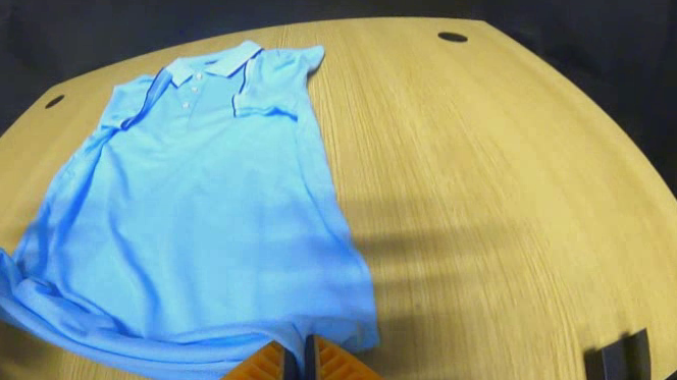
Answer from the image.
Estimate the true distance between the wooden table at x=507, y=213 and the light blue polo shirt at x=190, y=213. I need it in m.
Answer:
0.254 m
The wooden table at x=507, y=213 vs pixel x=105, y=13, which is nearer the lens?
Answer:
the wooden table at x=507, y=213
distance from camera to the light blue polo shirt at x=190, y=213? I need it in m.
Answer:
0.242 m
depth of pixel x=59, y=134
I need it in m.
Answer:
0.369 m
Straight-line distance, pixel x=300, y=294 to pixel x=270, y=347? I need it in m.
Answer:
0.067 m
